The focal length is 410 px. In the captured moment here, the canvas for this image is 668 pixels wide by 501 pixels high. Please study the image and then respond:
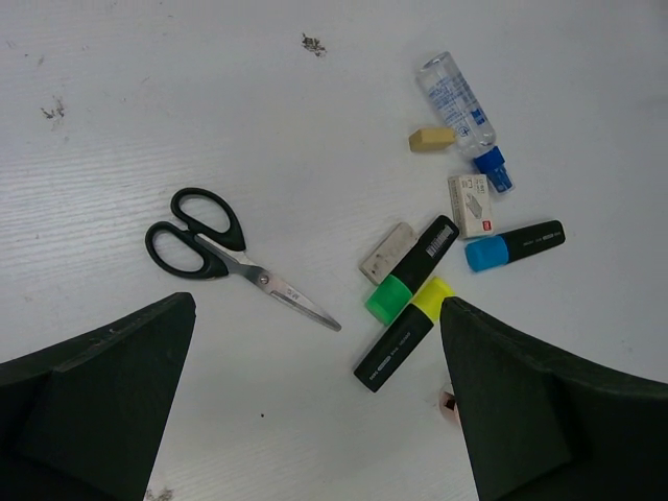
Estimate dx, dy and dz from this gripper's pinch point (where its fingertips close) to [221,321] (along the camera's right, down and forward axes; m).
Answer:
(-0.073, 0.030, 0.145)

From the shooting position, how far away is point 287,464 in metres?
0.300

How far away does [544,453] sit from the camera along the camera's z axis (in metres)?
0.076

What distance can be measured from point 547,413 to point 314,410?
255 millimetres

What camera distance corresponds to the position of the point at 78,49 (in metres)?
0.282

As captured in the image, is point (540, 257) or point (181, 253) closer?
point (181, 253)

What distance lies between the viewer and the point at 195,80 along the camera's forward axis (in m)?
0.303

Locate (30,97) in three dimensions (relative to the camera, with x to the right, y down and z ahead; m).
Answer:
(-0.201, -0.107, 0.271)

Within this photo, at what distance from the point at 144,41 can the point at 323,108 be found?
0.140 m

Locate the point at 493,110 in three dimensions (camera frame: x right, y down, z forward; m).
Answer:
(0.153, -0.137, 0.379)

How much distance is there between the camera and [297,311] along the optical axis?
311 mm

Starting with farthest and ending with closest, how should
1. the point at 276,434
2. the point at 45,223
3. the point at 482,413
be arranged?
the point at 276,434 → the point at 45,223 → the point at 482,413

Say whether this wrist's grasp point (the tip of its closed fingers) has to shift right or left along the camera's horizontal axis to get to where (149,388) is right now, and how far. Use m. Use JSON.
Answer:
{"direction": "left", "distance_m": 0.046}

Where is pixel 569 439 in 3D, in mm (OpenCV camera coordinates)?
(40, 31, 68)

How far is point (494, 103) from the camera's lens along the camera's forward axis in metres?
0.380

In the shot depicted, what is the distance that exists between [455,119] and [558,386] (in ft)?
1.030

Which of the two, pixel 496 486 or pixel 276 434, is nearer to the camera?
pixel 496 486

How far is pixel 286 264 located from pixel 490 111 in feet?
0.788

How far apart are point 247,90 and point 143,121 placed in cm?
8.1

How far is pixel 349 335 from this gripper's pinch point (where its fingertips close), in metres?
0.179

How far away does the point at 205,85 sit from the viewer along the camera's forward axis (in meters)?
0.305

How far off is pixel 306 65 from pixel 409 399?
0.284 meters

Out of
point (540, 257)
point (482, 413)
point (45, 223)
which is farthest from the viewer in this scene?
point (540, 257)

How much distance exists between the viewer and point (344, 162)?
1.090ft

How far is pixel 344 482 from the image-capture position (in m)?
0.311

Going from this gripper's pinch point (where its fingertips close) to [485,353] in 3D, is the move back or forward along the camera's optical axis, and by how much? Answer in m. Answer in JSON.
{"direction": "back", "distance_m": 0.045}
